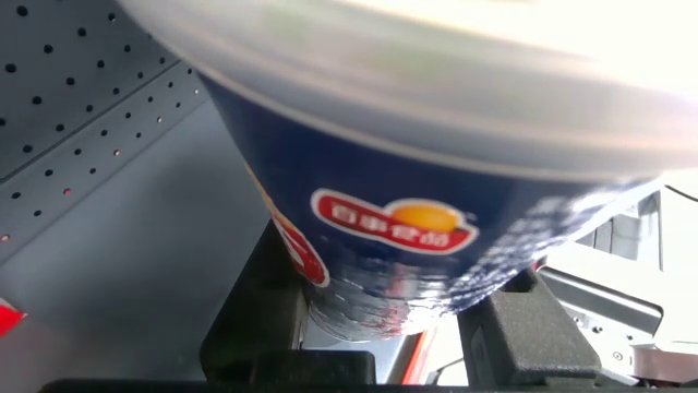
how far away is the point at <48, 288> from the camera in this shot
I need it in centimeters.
approximately 25.4 cm
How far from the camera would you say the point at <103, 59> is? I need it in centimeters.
approximately 27.0 cm
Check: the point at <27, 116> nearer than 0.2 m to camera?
no
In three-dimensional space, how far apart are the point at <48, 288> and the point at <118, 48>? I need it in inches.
approximately 7.4 in
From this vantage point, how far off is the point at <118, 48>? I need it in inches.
approximately 10.9 in
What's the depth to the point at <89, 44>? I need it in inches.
approximately 10.1 in
